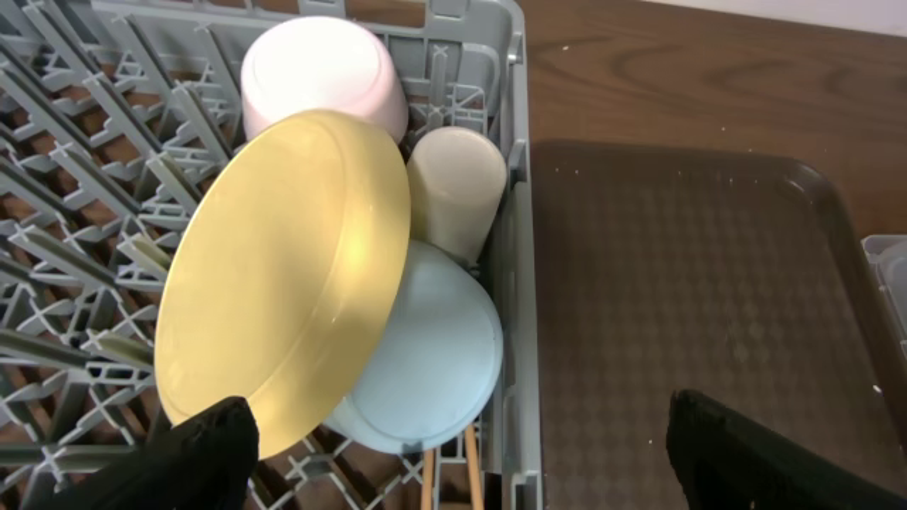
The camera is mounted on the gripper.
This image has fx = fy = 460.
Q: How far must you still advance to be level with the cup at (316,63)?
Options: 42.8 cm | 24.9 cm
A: 24.9 cm
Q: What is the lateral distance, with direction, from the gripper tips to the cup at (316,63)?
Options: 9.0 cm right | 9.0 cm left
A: 9.0 cm left
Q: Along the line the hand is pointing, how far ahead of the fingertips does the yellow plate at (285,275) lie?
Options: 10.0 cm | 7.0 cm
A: 10.0 cm
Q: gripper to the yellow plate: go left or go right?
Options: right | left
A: left
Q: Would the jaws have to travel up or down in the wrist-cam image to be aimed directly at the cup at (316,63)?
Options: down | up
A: up
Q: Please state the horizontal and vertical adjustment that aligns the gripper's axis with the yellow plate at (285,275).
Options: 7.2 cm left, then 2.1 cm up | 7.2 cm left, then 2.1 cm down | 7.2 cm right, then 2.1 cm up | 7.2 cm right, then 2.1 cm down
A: 7.2 cm left, then 2.1 cm down
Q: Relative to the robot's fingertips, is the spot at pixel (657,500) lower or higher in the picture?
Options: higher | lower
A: lower
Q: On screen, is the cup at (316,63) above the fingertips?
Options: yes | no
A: yes
